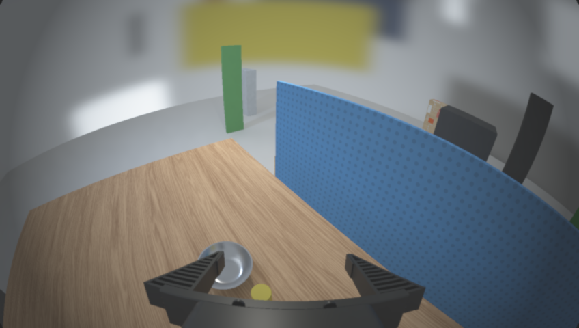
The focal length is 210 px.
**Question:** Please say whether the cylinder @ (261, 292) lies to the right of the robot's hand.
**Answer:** No.

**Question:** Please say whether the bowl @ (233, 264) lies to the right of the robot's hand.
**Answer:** No.

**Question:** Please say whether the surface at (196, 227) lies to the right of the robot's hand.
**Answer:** No.

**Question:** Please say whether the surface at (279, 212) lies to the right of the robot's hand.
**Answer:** No.

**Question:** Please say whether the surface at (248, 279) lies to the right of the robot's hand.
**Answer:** No.

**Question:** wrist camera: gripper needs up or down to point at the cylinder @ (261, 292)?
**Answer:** Down.

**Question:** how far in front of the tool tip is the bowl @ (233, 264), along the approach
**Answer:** 10.7 inches.

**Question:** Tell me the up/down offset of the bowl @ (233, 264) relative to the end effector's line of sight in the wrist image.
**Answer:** Down: 6.1 inches.

